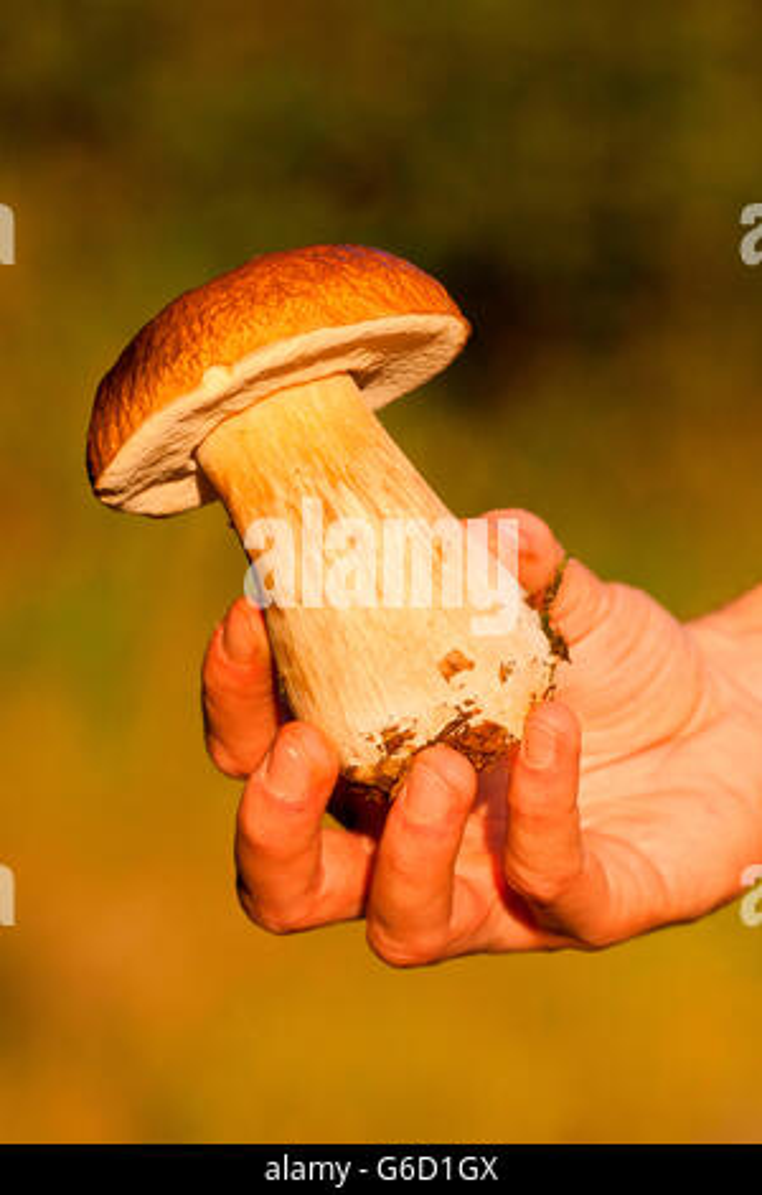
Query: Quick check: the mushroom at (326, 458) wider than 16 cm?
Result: no
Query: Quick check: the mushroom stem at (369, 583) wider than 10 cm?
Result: no
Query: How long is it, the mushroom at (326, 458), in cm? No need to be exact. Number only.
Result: 13
